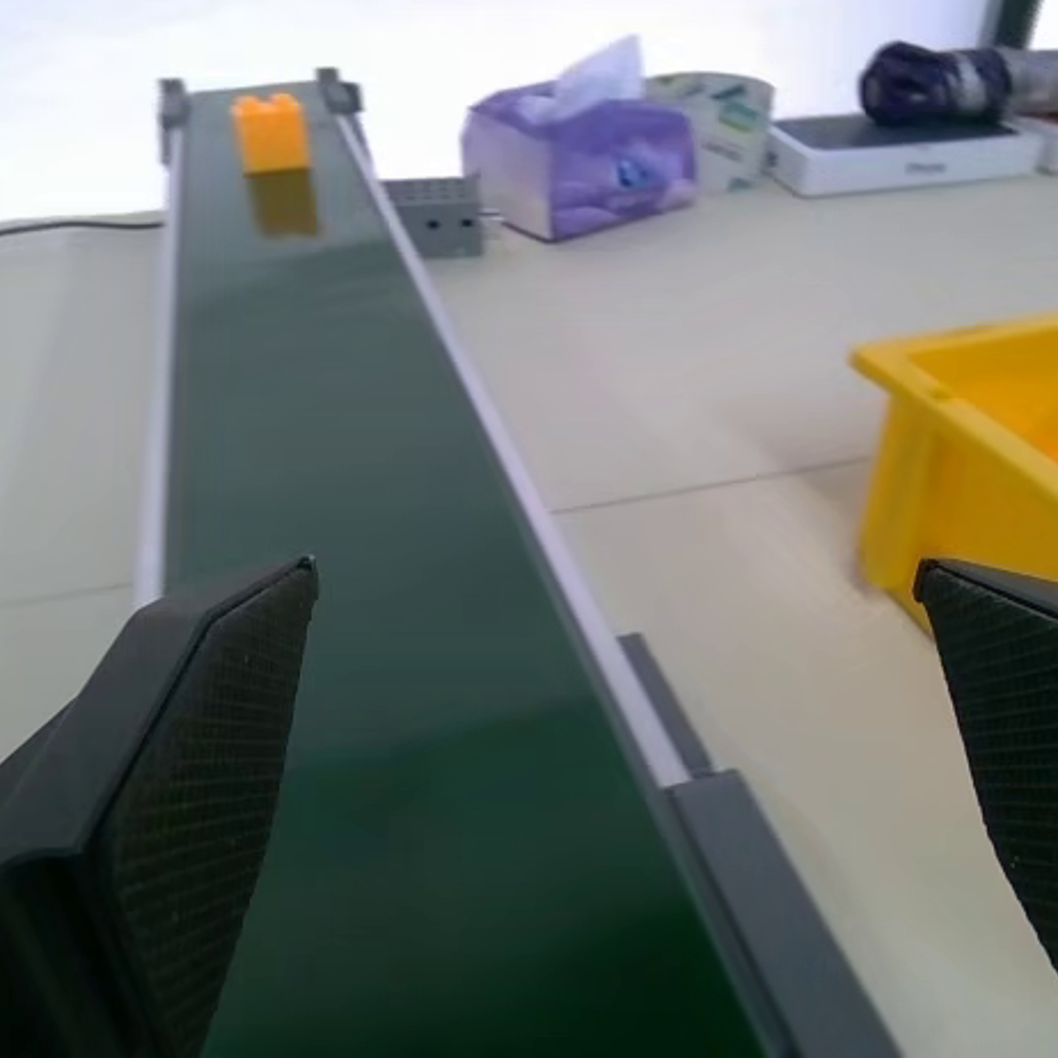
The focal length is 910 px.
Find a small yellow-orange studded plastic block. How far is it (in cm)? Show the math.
Location: (269, 124)
Edge pixels: (239, 136), (305, 129)
Apparent size = sqrt((305 - 239)**2 + (136 - 129)**2) = 66 px
Real size ~ 3.2 cm
Distance from the camera = focal length * real size / apparent size = 910 * 3.2 / 66 = 44.1 cm
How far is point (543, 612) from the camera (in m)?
0.183
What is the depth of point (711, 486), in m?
0.348
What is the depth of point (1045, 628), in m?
0.079
